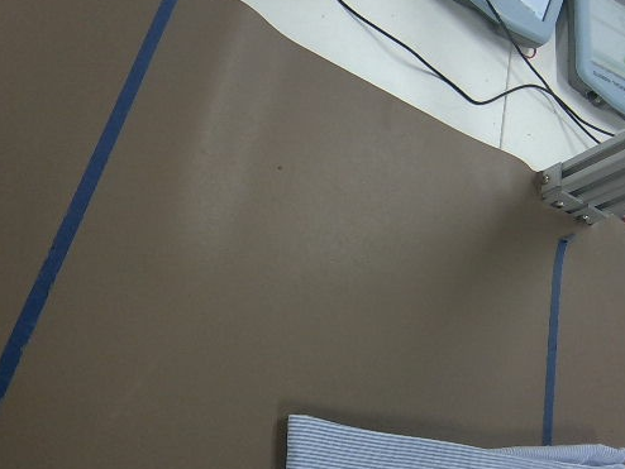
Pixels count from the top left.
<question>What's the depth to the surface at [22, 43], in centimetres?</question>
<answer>38.3 centimetres.</answer>
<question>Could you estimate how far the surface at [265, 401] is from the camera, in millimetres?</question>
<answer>381 millimetres.</answer>
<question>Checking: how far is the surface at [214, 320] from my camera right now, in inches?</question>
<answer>15.1 inches.</answer>
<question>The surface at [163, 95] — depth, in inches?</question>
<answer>16.5 inches.</answer>
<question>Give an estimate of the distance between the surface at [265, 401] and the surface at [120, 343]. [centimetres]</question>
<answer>10.1 centimetres.</answer>
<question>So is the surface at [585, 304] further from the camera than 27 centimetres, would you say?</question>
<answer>Yes.</answer>
